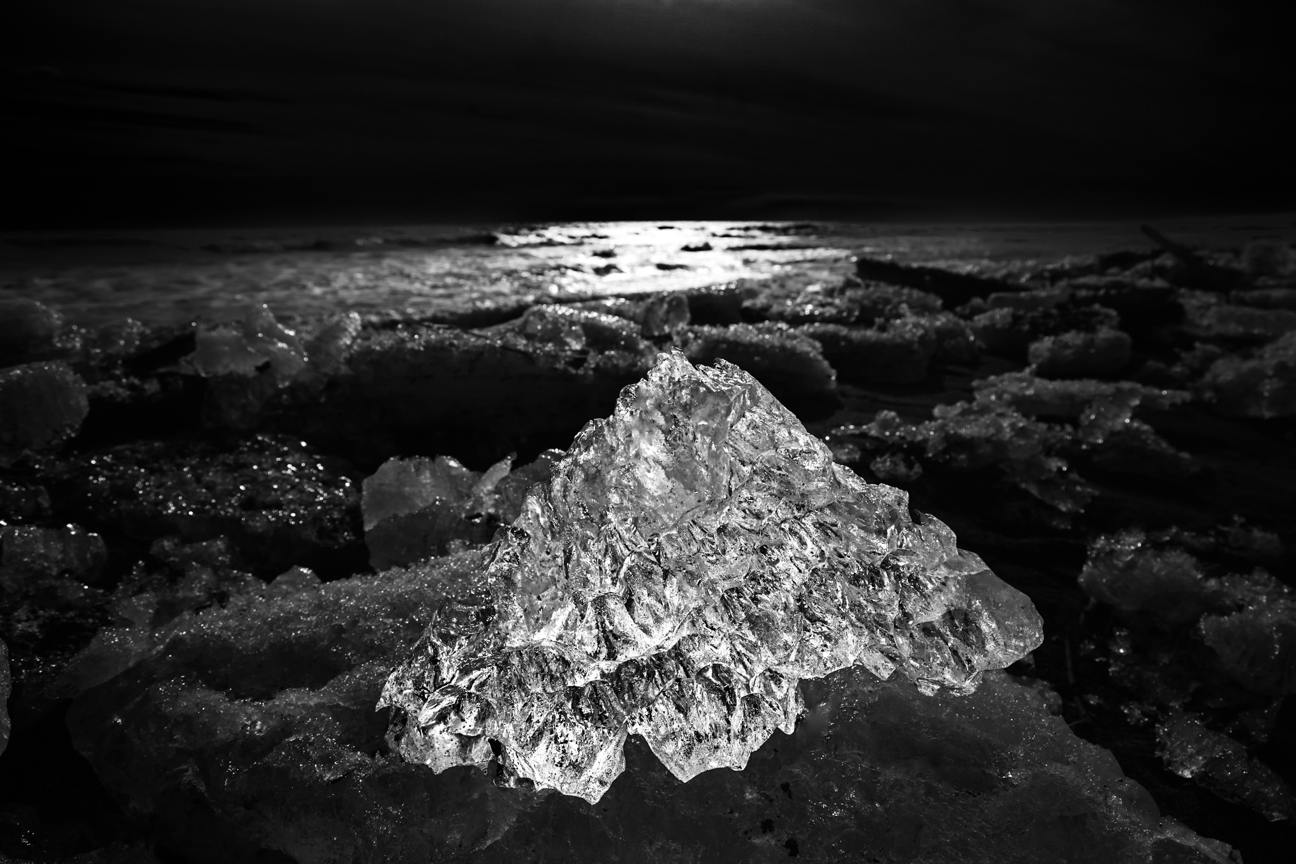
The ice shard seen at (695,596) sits 613 millimetres from the camera.
